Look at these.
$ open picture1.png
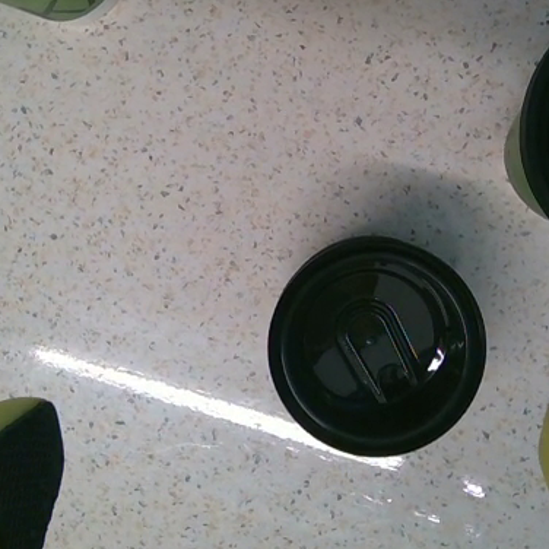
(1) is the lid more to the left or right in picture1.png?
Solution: right
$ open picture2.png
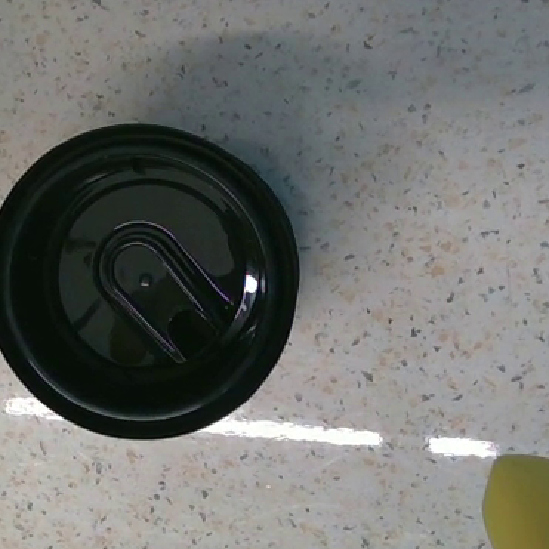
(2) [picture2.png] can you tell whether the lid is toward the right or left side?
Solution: left
